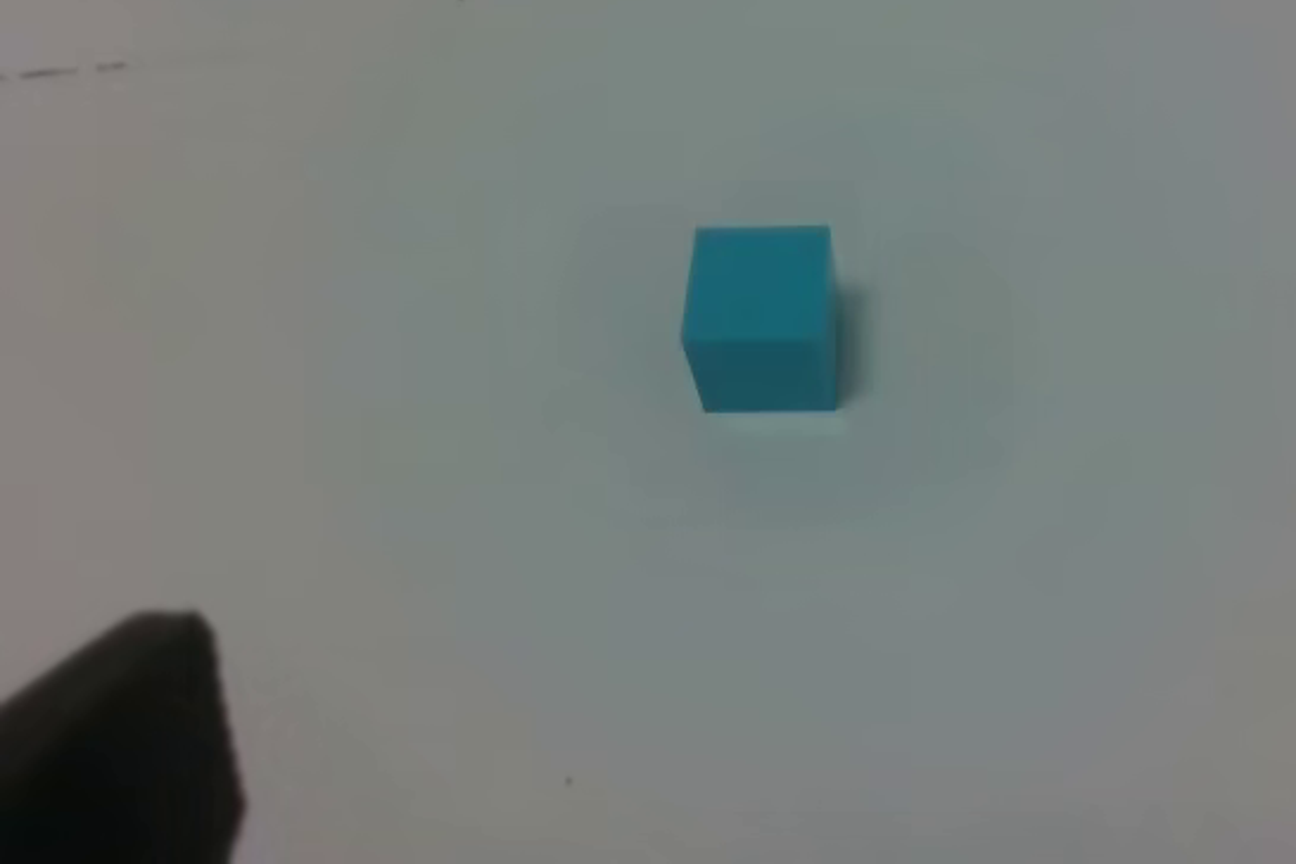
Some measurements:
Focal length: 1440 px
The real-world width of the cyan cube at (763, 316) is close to 4.3 cm.
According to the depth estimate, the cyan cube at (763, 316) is 40.5 cm from the camera.
